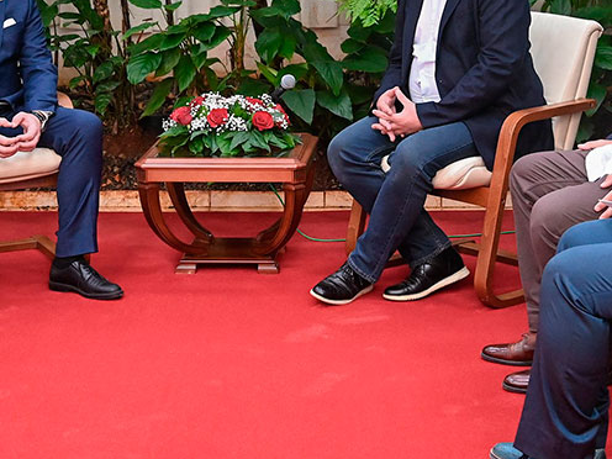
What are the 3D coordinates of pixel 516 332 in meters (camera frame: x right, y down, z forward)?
(0.67, 0.33, 3.93)

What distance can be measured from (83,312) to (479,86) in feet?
5.09

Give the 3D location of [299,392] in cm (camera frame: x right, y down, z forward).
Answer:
(-2, 46, 349)

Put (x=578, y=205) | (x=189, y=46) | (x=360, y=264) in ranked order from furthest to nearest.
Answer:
(x=189, y=46) > (x=360, y=264) > (x=578, y=205)

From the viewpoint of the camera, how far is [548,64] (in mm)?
4334

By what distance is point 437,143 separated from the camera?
161 inches

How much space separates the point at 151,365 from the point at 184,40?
1925mm

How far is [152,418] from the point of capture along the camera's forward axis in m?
3.34

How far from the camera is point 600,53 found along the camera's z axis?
16.6 ft

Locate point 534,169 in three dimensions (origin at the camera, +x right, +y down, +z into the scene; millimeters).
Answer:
(713, -187, 3791)

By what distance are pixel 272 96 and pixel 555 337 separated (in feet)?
7.95

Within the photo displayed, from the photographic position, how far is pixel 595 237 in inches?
123

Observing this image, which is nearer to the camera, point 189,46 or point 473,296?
point 473,296

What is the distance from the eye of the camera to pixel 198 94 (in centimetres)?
537

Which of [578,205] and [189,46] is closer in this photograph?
[578,205]

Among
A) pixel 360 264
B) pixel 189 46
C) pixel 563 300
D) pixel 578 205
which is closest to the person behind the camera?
pixel 563 300

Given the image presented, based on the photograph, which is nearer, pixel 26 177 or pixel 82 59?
pixel 26 177

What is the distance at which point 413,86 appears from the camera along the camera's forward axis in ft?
14.5

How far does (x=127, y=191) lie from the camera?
551 cm

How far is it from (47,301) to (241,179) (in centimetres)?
81

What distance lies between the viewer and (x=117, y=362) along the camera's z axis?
374 centimetres

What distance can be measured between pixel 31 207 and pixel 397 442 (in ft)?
9.28

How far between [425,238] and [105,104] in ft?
6.07
